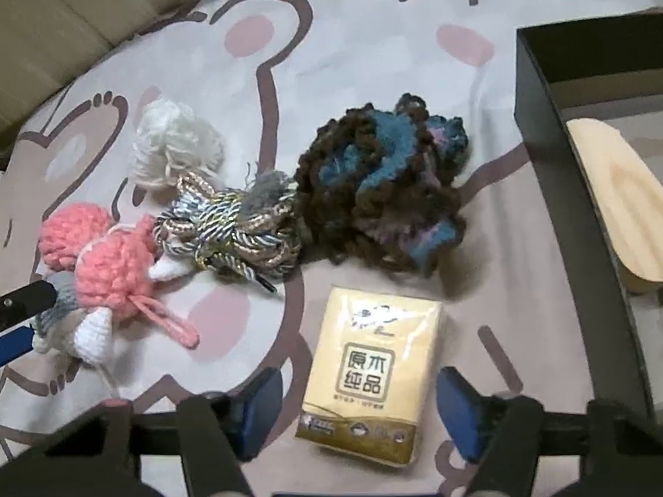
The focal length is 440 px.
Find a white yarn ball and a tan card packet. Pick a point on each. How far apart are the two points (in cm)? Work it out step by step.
White yarn ball: at (174, 142), depth ≈ 24.2 cm
Tan card packet: at (367, 387), depth ≈ 18.2 cm
Gap across the image ≈ 17.0 cm
Depth gap = 24.2 − 18.2 = 6.0 cm
Straight-line distance = √(gap across the image² + depth gap²) = √(17.0² + 6.0²) = 18.0 cm
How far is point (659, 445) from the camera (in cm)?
6.4
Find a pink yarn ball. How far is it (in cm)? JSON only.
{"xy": [75, 225], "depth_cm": 25.4}
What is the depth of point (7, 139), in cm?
43.8
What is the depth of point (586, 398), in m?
0.18
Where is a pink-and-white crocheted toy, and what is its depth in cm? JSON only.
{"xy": [114, 263], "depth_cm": 23.1}
